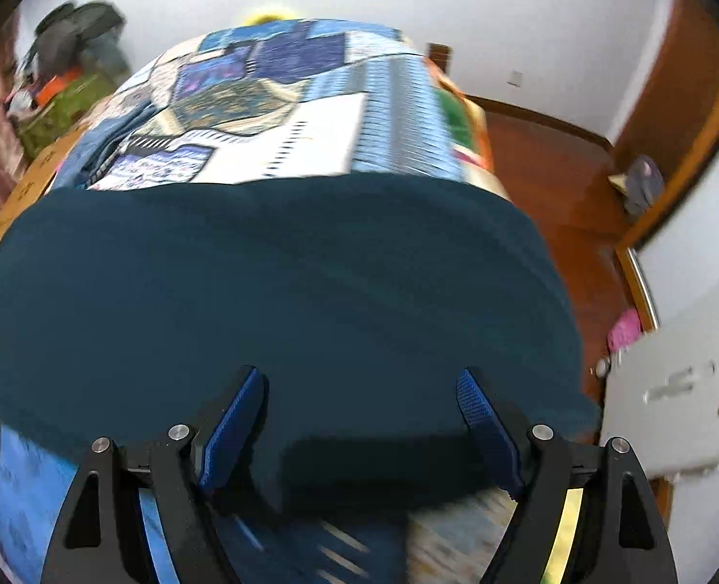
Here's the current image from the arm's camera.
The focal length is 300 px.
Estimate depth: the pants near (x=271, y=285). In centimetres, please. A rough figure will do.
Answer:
13 centimetres
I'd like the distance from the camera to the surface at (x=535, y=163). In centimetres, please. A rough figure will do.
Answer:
102 centimetres
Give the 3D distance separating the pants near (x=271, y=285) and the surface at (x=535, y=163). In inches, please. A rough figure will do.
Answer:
52 inches
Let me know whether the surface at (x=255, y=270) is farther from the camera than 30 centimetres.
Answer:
No
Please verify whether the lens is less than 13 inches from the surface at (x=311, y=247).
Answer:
Yes
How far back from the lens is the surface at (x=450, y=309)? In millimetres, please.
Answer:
130 millimetres
